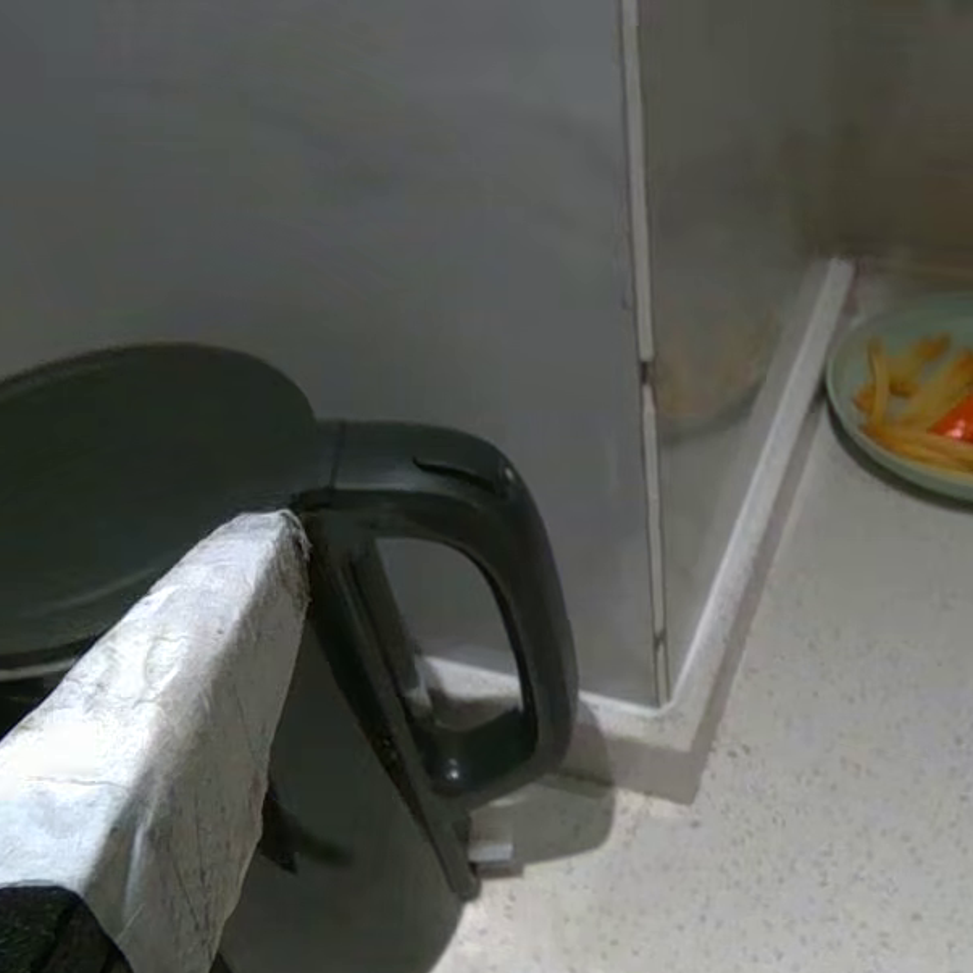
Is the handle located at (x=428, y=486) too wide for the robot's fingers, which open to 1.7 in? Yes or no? Yes
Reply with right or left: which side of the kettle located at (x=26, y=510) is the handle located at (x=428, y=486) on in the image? right
